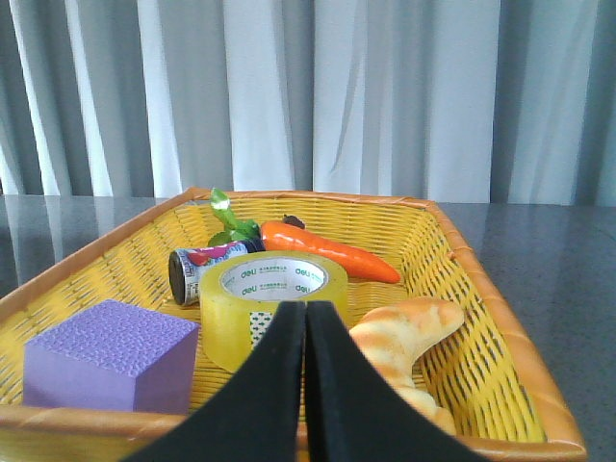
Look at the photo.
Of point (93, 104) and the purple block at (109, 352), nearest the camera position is the purple block at (109, 352).
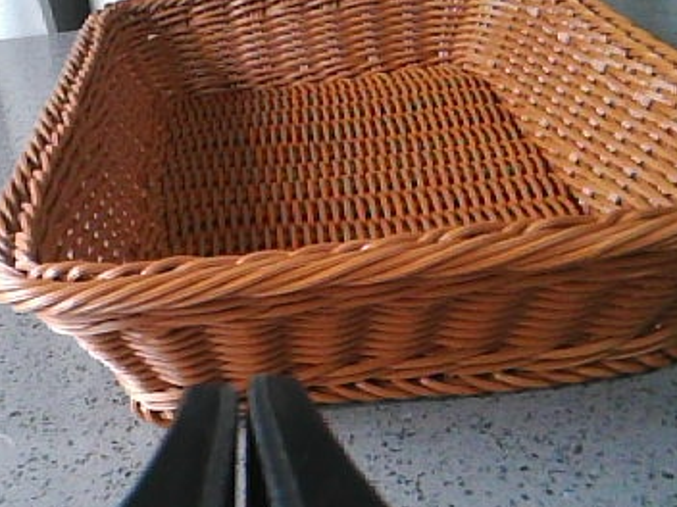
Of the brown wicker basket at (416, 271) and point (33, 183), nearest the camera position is the brown wicker basket at (416, 271).
